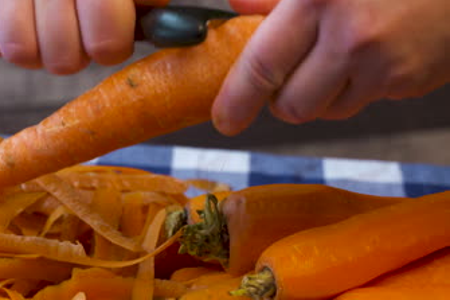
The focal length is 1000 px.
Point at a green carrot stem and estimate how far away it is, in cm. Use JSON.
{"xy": [207, 234], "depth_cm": 55.7}
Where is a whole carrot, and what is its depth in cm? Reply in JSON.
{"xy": [122, 108], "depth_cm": 54.7}
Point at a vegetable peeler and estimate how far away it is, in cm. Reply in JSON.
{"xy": [145, 20], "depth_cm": 51.2}
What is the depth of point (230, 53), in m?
0.518
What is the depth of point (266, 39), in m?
0.466
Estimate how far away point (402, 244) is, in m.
0.523
